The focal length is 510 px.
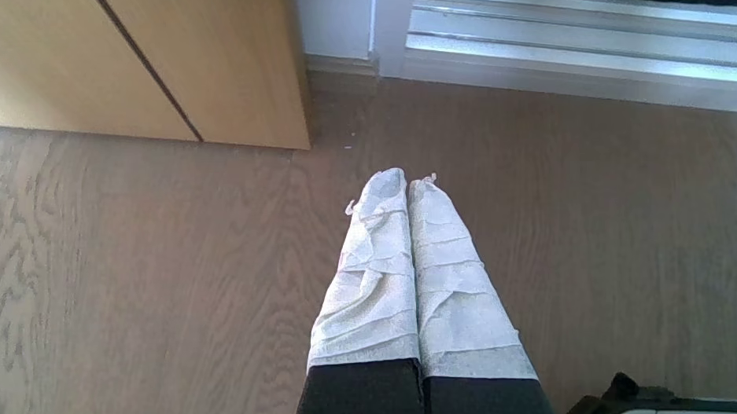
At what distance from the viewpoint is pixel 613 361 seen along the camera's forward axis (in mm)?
701

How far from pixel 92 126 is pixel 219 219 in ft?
0.712

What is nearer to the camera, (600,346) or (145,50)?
(145,50)

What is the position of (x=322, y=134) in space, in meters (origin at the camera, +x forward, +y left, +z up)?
(0.768, 0.070, 0.108)

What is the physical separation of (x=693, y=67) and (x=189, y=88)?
2.286 ft

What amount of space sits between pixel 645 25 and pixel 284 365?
70.9cm

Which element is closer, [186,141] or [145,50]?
[145,50]

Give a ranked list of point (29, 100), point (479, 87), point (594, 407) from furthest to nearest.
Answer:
point (479, 87) > point (29, 100) > point (594, 407)

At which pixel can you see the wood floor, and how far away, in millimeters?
(84,276), 694 millimeters

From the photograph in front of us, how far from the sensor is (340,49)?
2.315 ft

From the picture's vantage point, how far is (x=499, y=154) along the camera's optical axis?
2.541ft

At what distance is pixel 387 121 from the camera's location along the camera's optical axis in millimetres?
779

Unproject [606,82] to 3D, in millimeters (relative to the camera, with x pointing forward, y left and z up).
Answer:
(776, -355, 187)

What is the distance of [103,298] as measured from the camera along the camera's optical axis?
68.8 cm

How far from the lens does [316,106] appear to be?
779 mm

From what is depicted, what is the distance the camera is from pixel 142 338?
2.220 ft

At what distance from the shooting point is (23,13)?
459mm

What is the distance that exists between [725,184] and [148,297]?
2.804 ft
